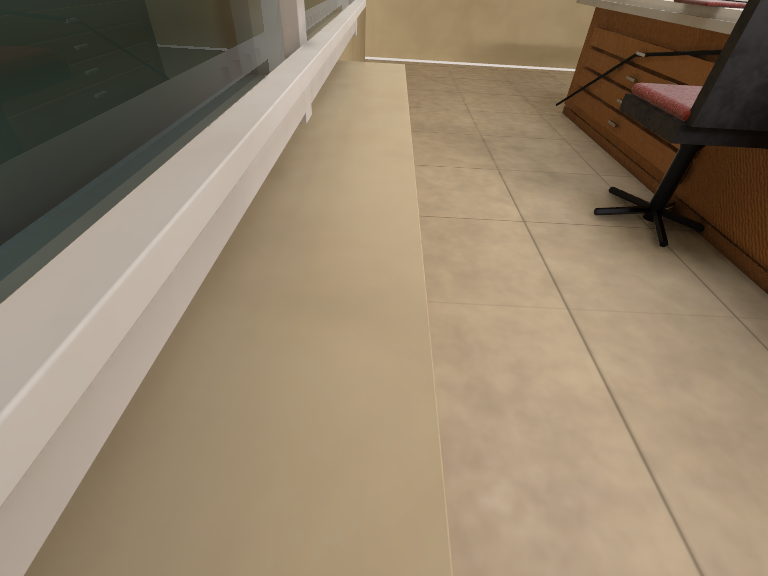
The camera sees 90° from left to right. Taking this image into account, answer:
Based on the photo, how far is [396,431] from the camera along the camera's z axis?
36.7cm

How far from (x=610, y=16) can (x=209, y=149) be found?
339.0 centimetres

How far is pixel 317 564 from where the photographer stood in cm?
28.3

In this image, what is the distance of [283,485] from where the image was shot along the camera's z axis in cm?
32.5

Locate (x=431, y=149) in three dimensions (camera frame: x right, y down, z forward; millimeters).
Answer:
(305, -889, 2461)

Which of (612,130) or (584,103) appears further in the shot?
(584,103)

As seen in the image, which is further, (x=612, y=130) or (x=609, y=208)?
(x=612, y=130)

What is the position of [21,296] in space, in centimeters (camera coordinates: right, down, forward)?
(-15.0, 0.4, 15.9)

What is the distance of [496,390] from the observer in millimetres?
1068

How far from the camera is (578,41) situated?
15.278 feet

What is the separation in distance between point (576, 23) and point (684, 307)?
15.284ft

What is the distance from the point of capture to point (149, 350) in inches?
10.31

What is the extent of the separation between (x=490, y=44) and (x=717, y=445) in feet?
16.579

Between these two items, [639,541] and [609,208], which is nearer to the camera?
[639,541]

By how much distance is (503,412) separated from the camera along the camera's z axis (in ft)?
3.333

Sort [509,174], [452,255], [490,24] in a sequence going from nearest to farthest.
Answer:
[452,255] → [509,174] → [490,24]

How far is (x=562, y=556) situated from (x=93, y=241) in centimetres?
95.2

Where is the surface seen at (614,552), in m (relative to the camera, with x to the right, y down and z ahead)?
(0.469, 0.538, 0.780)

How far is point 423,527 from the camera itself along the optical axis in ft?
1.002

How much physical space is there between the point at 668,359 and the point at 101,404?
1430 mm

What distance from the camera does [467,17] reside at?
452.9cm

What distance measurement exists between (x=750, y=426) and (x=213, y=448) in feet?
4.371

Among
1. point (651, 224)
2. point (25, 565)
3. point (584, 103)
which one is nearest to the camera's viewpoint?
point (25, 565)
